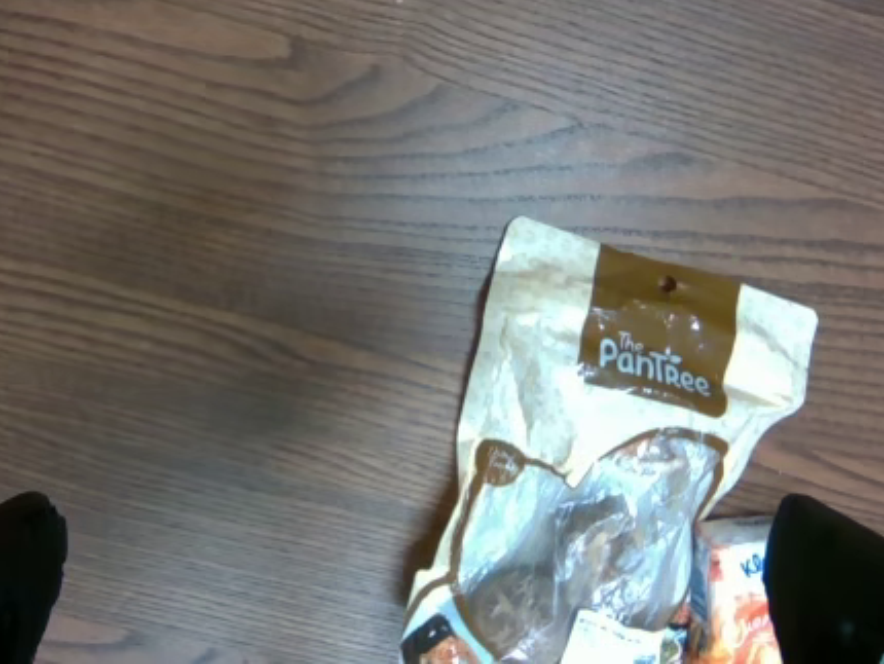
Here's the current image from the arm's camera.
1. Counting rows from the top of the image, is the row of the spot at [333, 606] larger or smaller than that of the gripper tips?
The row number is larger for the spot at [333, 606].
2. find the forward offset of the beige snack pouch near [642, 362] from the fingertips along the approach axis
About 176 mm.
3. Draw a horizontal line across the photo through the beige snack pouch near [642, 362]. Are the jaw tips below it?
Yes.
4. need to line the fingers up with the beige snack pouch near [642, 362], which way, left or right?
From what I can see, right.
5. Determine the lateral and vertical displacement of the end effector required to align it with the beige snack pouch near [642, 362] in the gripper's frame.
The gripper should go 102 mm right and 80 mm down.
